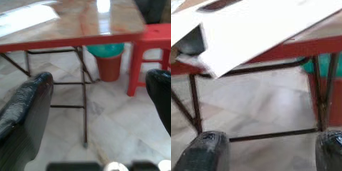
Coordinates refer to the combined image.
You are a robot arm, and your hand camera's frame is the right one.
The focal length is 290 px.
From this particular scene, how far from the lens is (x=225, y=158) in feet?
0.282

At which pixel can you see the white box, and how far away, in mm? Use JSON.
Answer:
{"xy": [263, 8], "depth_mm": 312}

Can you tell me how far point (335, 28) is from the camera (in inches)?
12.02

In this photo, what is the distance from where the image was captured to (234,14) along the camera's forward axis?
0.974 ft

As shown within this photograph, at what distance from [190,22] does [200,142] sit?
0.228 meters

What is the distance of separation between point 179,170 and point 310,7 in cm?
29.5

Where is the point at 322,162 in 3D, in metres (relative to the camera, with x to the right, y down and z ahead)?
(0.022, 0.026, 0.094)

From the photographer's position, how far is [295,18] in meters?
0.315

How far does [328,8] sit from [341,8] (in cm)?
1.9

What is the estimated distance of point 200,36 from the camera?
0.282m

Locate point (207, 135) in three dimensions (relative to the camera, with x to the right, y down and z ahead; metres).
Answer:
(-0.015, 0.016, 0.089)

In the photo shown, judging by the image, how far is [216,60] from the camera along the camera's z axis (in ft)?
0.846

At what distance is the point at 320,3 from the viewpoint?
0.339m

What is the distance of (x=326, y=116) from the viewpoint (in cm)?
84.2
